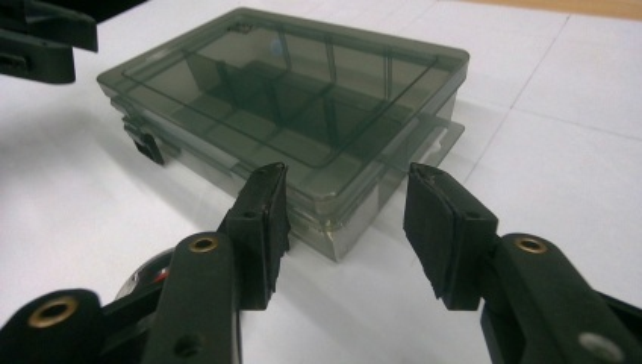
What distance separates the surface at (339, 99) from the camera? 24.5 cm.
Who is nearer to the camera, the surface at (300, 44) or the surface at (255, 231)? The surface at (255, 231).
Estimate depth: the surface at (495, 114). 21.4 cm.
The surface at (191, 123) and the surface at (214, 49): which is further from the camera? The surface at (214, 49).
